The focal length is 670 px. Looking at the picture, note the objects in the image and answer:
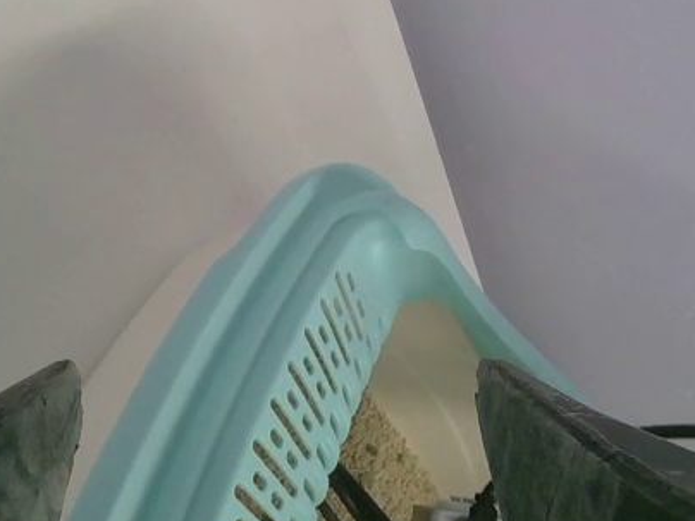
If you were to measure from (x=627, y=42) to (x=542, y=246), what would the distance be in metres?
0.213

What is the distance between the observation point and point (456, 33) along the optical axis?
0.656m

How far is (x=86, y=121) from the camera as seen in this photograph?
28.2cm

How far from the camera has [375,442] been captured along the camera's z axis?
0.422m

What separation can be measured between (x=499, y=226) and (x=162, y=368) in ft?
1.908

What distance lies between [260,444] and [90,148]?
160mm

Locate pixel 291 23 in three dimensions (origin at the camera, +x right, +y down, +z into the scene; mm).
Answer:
(-37, -153, 437)

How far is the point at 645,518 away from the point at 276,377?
13.4cm

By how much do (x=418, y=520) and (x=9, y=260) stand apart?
21.9cm

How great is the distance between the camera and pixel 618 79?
24.47 inches

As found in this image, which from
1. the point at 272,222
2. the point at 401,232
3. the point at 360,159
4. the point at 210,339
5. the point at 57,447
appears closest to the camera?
the point at 57,447

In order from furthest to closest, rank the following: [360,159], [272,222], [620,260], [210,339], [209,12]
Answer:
1. [620,260]
2. [360,159]
3. [209,12]
4. [272,222]
5. [210,339]

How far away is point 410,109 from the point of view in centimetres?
57.7

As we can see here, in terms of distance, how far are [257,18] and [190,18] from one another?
2.42 inches

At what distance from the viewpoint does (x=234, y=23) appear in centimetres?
38.3

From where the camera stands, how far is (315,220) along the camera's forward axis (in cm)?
24.9

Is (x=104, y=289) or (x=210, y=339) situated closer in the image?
(x=210, y=339)

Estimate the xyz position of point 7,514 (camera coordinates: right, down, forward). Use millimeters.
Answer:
(-56, 42, 104)

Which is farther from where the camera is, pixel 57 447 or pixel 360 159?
pixel 360 159

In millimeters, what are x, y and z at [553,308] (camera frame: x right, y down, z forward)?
(223, 53, 752)

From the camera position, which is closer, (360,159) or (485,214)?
(360,159)

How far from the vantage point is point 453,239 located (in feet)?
2.038

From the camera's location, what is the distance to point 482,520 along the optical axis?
0.305m
